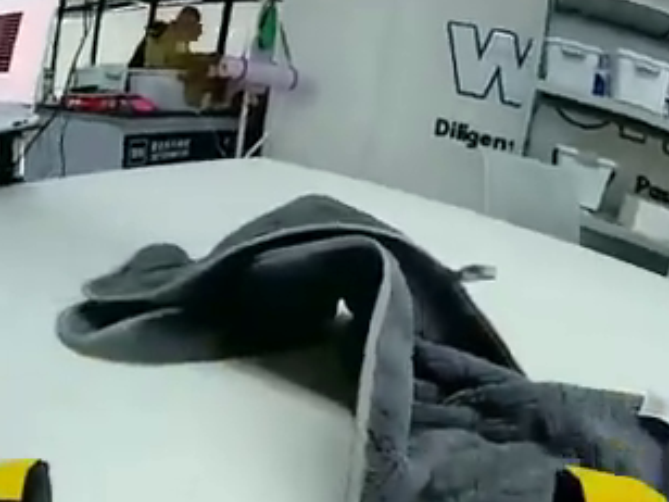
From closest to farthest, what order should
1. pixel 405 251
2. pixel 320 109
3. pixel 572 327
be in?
pixel 405 251 → pixel 572 327 → pixel 320 109

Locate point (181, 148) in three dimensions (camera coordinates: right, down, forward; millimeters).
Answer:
(-902, -608, 2561)

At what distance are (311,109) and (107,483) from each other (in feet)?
9.608

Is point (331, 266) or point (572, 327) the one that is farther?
point (572, 327)

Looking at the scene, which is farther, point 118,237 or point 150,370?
point 118,237

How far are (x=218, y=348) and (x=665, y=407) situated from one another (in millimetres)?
377

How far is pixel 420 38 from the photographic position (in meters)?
2.630

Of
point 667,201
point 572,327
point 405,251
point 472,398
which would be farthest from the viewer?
point 667,201

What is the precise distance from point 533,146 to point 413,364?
8.327ft

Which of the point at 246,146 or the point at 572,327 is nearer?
the point at 572,327

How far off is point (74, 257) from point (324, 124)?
260.4cm

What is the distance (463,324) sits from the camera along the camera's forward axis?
0.376 meters

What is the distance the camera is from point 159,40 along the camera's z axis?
8.795 ft

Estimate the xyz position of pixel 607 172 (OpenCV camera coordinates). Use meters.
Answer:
(1.345, -0.381, 1.945)

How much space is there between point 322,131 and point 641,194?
2074mm

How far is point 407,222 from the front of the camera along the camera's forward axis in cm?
92.4

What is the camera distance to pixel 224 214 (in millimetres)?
756

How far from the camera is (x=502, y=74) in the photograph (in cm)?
248.7

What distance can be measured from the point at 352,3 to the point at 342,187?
2.075 metres

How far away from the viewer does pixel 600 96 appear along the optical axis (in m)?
1.739

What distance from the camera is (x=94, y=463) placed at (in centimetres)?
22.2

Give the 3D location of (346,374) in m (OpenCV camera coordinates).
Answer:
(0.011, 0.103, 0.370)

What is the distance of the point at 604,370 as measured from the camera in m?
0.446
